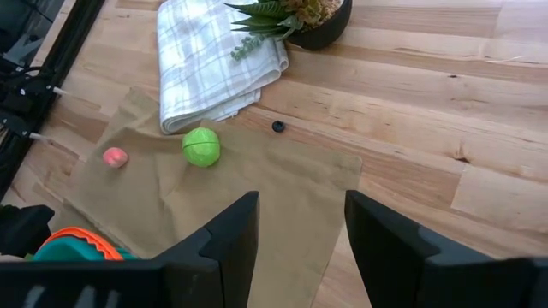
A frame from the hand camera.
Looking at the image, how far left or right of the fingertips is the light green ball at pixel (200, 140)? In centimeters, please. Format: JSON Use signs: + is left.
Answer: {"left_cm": 11.0}
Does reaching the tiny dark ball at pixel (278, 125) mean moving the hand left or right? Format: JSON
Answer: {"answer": "left"}
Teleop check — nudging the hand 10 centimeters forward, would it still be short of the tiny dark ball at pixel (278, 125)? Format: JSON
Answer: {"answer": true}
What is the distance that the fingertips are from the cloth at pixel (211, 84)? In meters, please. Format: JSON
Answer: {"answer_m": 0.325}
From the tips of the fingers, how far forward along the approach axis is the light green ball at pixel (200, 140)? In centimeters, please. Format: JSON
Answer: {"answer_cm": 24.3}
